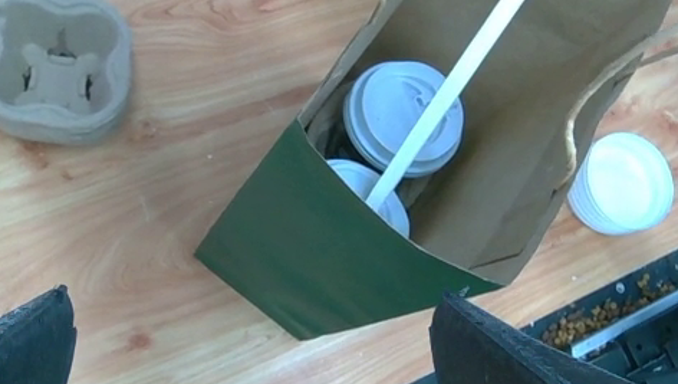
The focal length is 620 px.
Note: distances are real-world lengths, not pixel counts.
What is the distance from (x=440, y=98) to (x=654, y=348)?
0.390 metres

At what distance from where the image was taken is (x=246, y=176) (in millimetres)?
522

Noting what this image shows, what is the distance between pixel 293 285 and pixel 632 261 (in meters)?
0.398

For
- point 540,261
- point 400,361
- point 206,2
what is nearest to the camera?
point 400,361

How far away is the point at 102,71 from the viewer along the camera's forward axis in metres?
0.440

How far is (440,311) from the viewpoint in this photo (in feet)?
0.483

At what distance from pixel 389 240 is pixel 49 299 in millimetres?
161

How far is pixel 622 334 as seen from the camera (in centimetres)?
60.7

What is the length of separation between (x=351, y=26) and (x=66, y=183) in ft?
0.996

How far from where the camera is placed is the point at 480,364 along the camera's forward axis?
4.74 inches

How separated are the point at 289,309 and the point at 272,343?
0.061m

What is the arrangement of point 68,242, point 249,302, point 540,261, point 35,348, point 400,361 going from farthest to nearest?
point 540,261
point 400,361
point 249,302
point 68,242
point 35,348

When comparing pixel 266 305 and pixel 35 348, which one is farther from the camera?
pixel 266 305

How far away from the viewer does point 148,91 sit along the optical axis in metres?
0.514

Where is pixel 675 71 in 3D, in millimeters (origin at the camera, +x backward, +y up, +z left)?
(-742, 131, -367)

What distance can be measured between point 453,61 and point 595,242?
264 millimetres

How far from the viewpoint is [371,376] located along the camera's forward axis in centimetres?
50.7

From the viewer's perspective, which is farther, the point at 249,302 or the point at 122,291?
the point at 249,302

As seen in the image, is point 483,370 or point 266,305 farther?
point 266,305

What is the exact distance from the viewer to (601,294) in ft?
2.027

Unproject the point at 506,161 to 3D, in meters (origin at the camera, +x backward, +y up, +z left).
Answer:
(-0.383, 0.017, -0.097)

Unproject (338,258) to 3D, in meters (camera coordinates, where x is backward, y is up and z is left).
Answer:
(-0.315, -0.034, 0.001)

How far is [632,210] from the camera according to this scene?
610 mm
